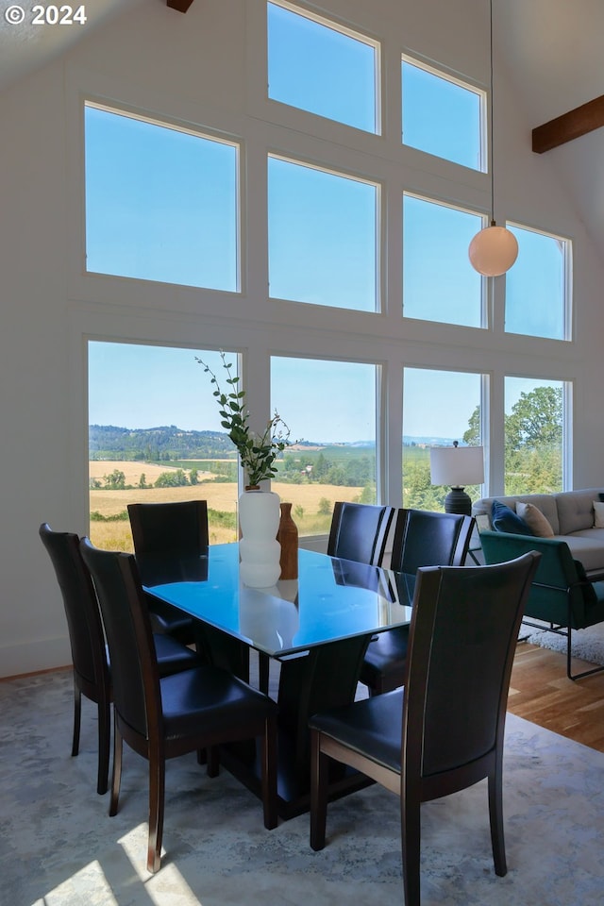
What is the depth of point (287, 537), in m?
2.725
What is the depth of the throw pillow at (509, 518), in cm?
476.6
